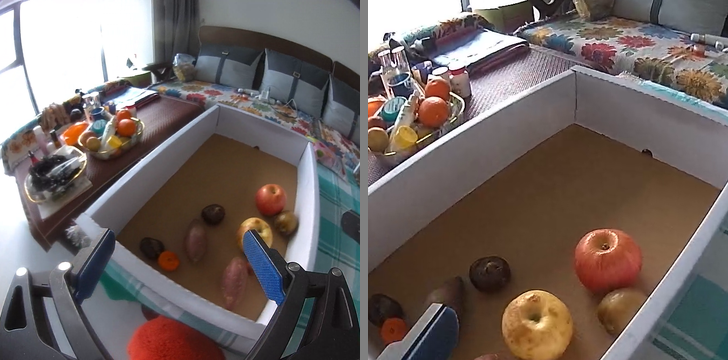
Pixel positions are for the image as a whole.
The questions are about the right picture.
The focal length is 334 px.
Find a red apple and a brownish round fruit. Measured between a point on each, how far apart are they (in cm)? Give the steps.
Red apple: at (608, 259), depth: about 29.7 cm
Brownish round fruit: at (621, 310), depth: about 27.6 cm
Difference across the image: about 4.2 cm
Depth difference = 29.7 - 27.6 = 2.1 cm
Straight-line distance = sqrt(difference across the image^2 + depth difference^2) = sqrt(4.2^2 + 2.1^2) = 4.7 cm
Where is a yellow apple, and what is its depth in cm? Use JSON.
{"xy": [537, 327], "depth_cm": 25.5}
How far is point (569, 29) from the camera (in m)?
1.163
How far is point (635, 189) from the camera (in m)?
0.434
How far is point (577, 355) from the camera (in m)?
0.286
